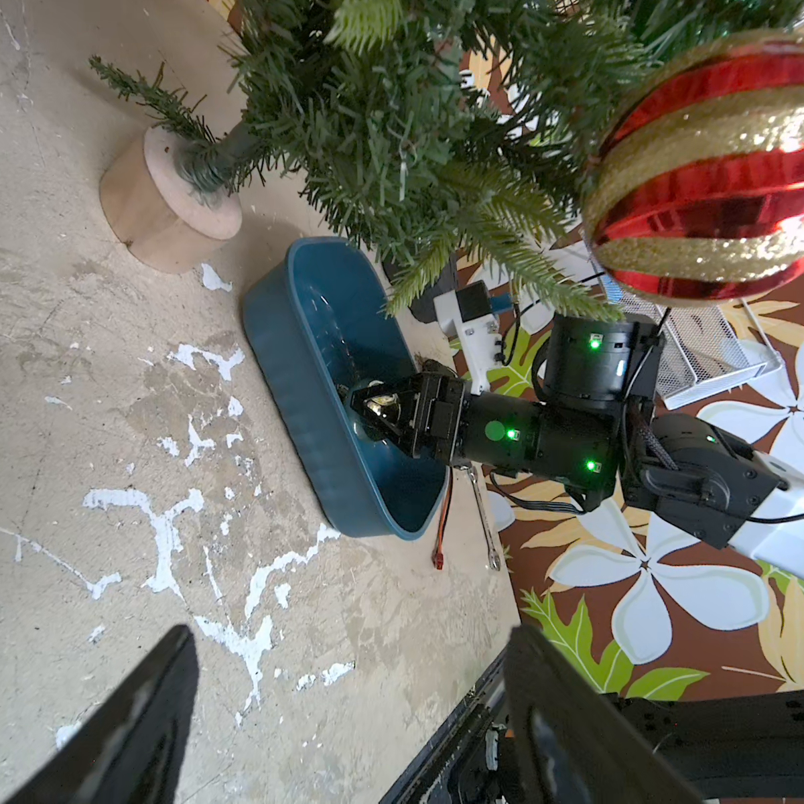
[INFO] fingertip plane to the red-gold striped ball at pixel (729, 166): 0.073 meters
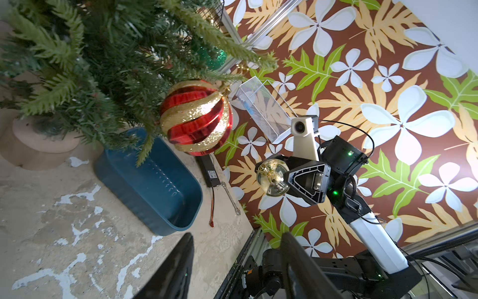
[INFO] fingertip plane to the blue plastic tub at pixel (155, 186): 0.284 meters
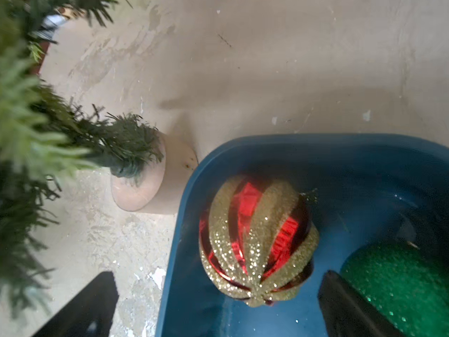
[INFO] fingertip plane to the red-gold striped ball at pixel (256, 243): 0.027 meters
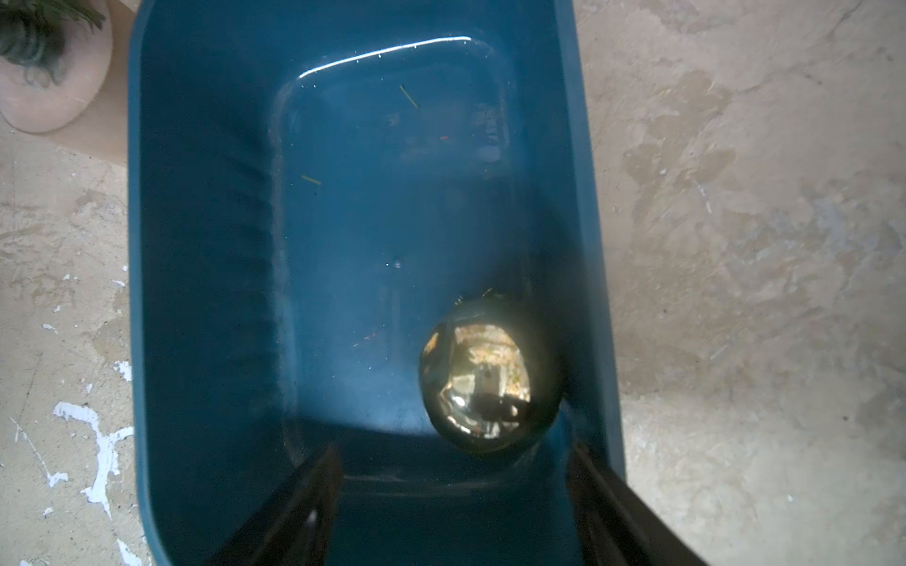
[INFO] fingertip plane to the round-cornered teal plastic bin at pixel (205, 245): 0.071 meters
